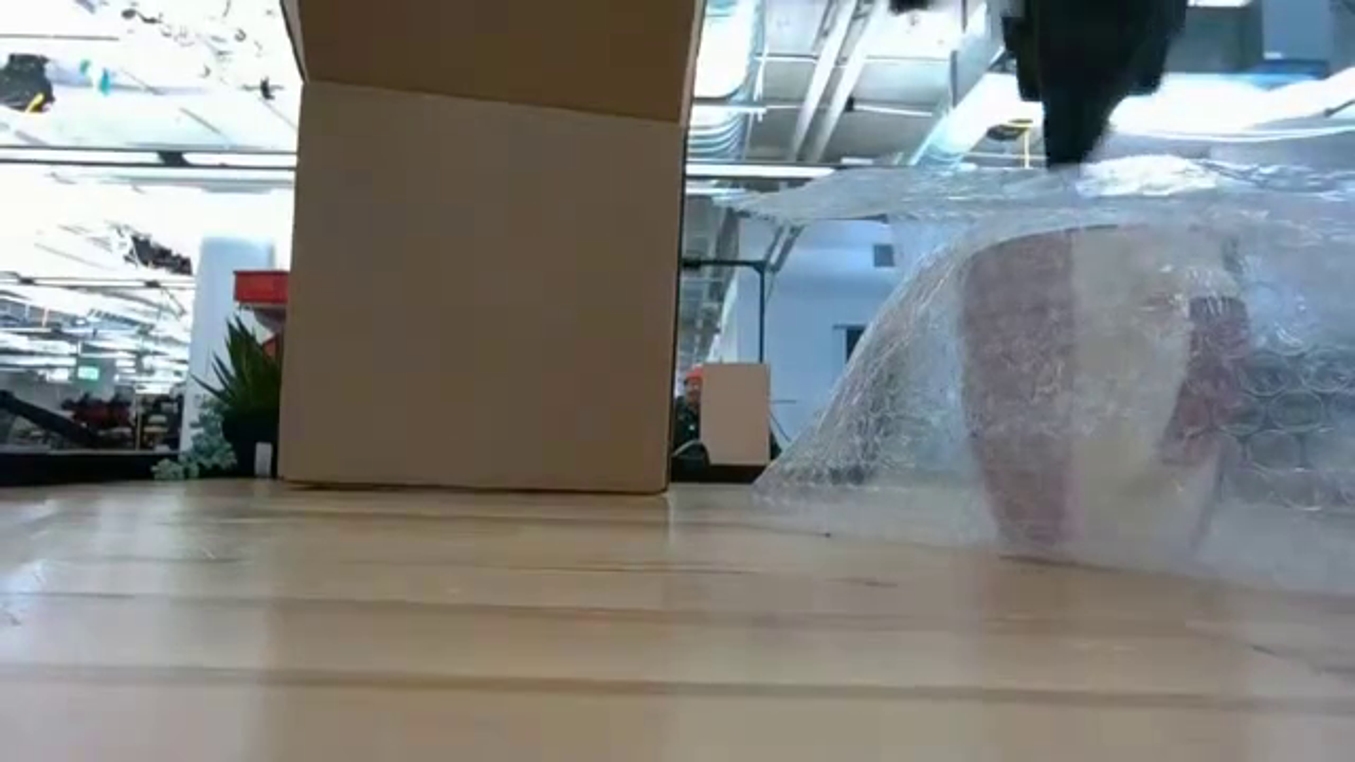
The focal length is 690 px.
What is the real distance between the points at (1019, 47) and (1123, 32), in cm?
6.8
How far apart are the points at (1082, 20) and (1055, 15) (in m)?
0.008
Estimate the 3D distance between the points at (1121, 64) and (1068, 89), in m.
0.01
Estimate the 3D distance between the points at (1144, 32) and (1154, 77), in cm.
9.4
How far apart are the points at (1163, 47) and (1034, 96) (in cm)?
5.4
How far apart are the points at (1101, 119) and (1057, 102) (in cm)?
2.0
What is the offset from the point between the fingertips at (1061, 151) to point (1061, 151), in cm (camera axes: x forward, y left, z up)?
-0.1, 0.1, 0.0
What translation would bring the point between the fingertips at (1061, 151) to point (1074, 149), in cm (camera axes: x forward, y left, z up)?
-0.5, -0.2, -0.1
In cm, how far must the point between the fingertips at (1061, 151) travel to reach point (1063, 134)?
0.7
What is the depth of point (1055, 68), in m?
0.23
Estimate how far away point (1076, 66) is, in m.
0.22
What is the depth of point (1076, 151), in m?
0.23
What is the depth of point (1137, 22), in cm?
21.5
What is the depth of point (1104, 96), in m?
0.22
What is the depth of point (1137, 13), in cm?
21.5
